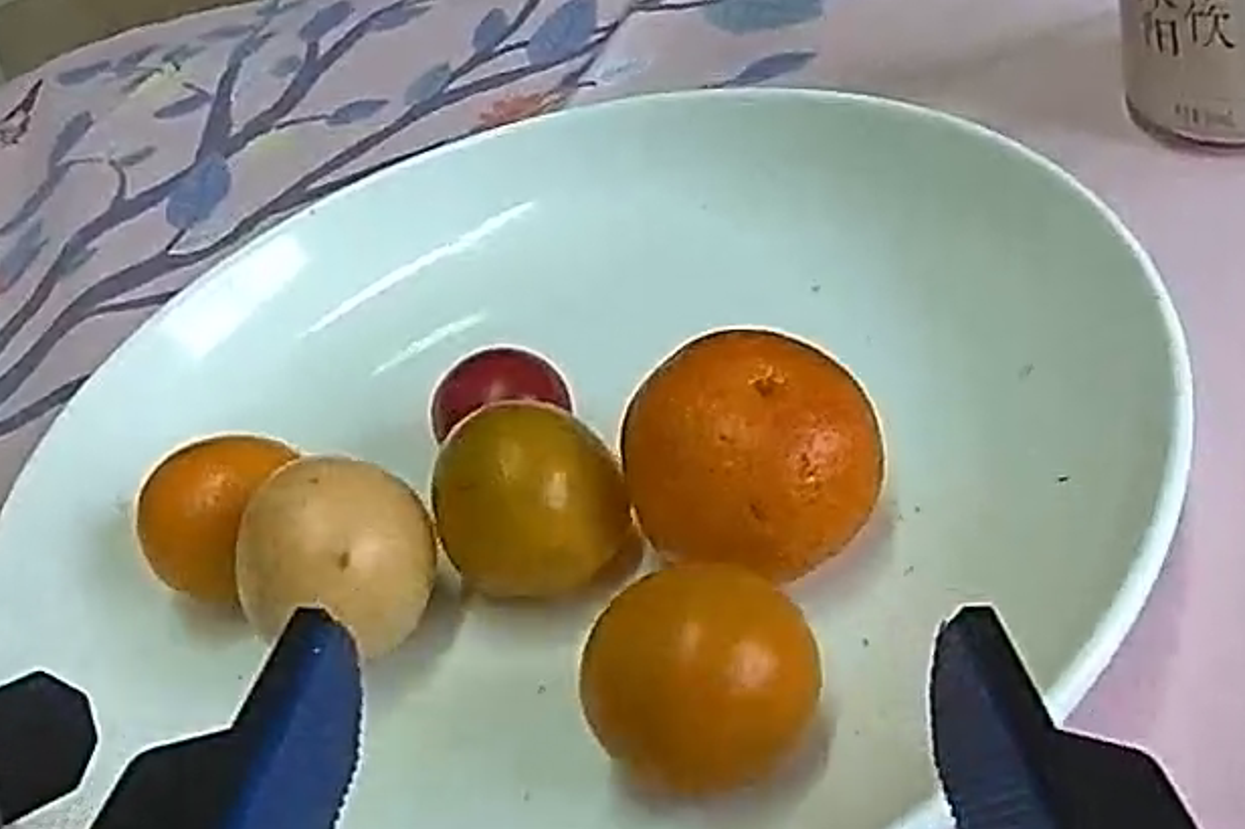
Side to side, the width of the orange tomato at (704,670) is about 37mm.
The 3D distance between the yellow fruit at (334,532) and the red tomato at (502,369) comes to 57mm.
